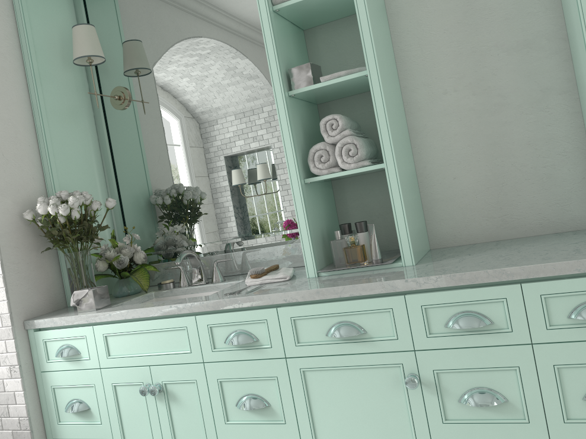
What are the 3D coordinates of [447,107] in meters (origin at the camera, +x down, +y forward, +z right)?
(-0.55, 2.53, 0.75)

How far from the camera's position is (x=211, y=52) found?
2995mm

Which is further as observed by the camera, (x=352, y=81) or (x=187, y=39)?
(x=187, y=39)

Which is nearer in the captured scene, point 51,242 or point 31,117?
point 51,242

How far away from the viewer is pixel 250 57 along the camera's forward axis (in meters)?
2.90

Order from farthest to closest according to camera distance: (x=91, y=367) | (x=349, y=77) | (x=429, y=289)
(x=91, y=367), (x=349, y=77), (x=429, y=289)

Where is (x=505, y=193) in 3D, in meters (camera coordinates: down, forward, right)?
(-0.12, 2.47, 1.00)

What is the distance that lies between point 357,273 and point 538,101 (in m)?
1.15

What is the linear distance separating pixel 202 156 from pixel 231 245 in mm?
550

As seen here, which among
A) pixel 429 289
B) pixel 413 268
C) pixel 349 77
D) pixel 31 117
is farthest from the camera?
pixel 31 117

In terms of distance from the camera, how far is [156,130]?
10.5ft

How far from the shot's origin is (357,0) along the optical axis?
221 centimetres

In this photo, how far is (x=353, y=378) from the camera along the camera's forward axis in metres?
2.09

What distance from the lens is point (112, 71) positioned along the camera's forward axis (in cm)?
328

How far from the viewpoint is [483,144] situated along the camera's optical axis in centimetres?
248

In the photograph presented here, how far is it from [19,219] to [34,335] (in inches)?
24.2

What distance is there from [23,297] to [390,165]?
6.60ft

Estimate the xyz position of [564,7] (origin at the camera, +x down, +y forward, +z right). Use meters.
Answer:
(-0.92, 2.23, 1.18)

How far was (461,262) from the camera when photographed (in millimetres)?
2082

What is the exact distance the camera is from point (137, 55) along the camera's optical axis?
320 centimetres

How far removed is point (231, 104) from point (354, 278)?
134 centimetres

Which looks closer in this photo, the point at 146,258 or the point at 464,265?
the point at 464,265

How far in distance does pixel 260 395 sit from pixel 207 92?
1.71 metres
